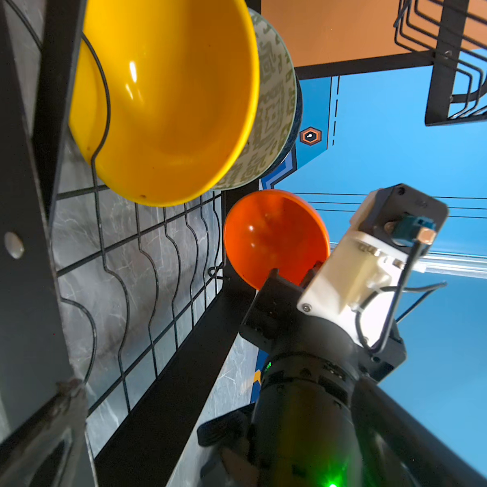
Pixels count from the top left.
**With respect to the picture, does the orange bowl at [276, 235] head down or up to reach the glossy plain yellow round bowl at [175, 49]?
a: up b: down**
a

**Locate the orange bowl at [276, 235] first; is the glossy plain yellow round bowl at [175, 49] on its left or right side in the image?
a: left b: right**
a

**To end up at the glossy plain yellow round bowl at [175, 49], does the orange bowl at [276, 235] have to move farther from the camera or closer to it?
a: closer b: farther**
a

